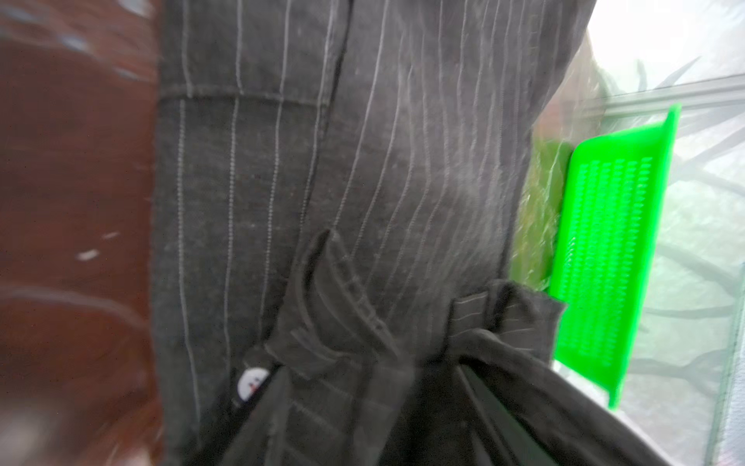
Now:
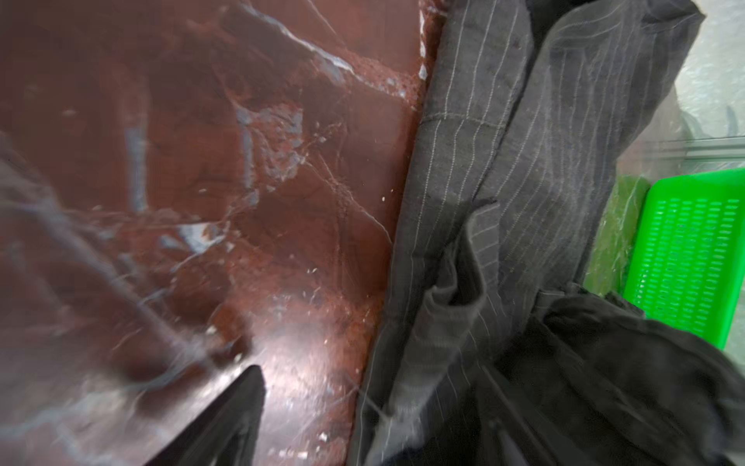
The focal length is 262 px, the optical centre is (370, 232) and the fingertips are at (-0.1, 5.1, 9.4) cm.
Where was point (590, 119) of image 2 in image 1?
[486, 81]
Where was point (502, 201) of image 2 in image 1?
[353, 218]
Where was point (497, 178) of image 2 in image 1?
[330, 186]
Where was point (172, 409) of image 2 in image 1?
out of view
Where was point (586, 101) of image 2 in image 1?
[478, 56]
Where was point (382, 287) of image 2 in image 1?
[142, 399]
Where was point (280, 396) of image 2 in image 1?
out of view
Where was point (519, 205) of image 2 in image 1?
[382, 217]
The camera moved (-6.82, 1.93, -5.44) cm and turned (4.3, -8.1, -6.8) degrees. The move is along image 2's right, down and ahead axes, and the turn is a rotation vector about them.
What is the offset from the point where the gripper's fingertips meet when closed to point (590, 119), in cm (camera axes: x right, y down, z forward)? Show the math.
Match in image 1: (486, 81)
Lens distortion: small
With the camera's turn undone = (486, 81) rotated by (-4.3, 8.1, 6.8) degrees = (545, 113)
Shift in x = 545 - 590 = -45 px
Pixels from centre = 545 - 370 = 175 px
Depth = (focal length * move right - pixels from centre * move ahead) / shift = (262 * (-6.82) - 175 * (-5.44)) / (-45) = (-1786.84 - (-952)) / (-45) = -834.84 / (-45) = 18.6 cm
Right of the camera: about 15.7 cm
Down from the camera: about -7.5 cm
From the fingertips = (right, down, depth) - fingertips = (15.7, -7.5, 18.6) - (-0.1, 5.1, 9.4) = (15.8, -12.6, 9.2) cm
Between the fingers? no
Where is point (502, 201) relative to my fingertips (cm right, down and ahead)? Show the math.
Match in image 1: (353, 218)
Lens distortion: small
With the camera's turn undone = (353, 218) rotated by (-4.3, 8.1, 6.8) degrees = (391, 238)
Shift in x = 391 - 502 = -111 px
Pixels from centre = 391 - 370 = 21 px
Depth = (focal length * move right - pixels from centre * move ahead) / shift = (262 * (-6.82) - 21 * (-5.44)) / (-111) = (-1786.84 - (-114.24)) / (-111) = -1672.6 / (-111) = 15.1 cm
Right of the camera = (x - centre x) * depth / focal length = (502 - 370) * 15.1 / 262 = 7.6 cm
Down from the camera = (y - centre y) * depth / focal length = (201 - 232) * 15.1 / 262 = -1.8 cm
From the fingertips = (right, down, depth) - fingertips = (7.6, -1.8, 15.1) - (-0.1, 5.1, 9.4) = (7.7, -6.9, 5.7) cm
Between the fingers? no
